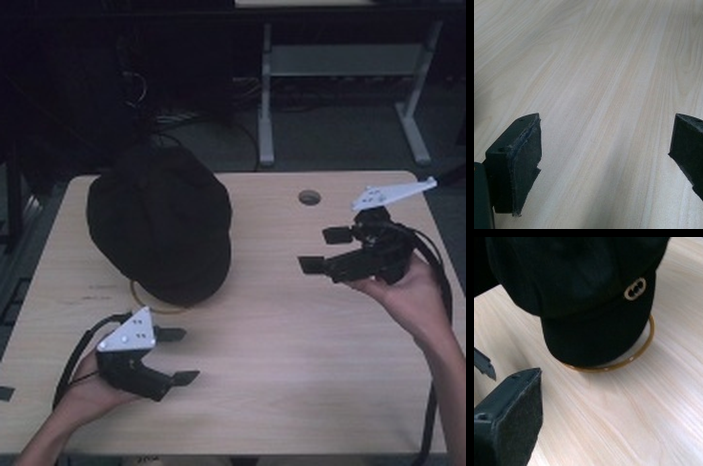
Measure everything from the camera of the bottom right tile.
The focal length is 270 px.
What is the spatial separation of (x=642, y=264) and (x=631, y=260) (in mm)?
11

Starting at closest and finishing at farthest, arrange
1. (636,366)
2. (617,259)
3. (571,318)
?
1. (617,259)
2. (571,318)
3. (636,366)

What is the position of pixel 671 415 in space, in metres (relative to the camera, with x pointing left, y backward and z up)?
(-0.096, -0.296, -0.073)

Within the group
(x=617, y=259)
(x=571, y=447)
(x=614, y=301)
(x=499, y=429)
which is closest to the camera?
(x=499, y=429)

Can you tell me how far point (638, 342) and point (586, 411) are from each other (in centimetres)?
12.5

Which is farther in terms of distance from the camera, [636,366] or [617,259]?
[636,366]

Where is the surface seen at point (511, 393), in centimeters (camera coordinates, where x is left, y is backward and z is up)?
(2.2, -8.0, -1.2)

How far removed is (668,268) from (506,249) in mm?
329

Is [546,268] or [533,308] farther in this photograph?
[533,308]

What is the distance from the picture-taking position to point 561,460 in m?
0.29

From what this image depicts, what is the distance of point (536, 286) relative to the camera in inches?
9.79

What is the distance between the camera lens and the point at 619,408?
318 mm

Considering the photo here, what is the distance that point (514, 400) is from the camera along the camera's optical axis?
0.08 metres

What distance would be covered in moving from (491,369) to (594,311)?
0.435ft

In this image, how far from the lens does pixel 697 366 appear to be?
0.33m

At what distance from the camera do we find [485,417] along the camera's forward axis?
2.65 inches

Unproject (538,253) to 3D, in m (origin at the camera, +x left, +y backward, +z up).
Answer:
(0.042, -0.232, 0.082)

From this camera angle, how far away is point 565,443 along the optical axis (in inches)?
12.04

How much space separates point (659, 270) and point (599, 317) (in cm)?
27.4

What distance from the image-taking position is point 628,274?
228 millimetres

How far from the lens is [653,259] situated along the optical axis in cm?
22.9

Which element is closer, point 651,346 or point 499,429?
point 499,429
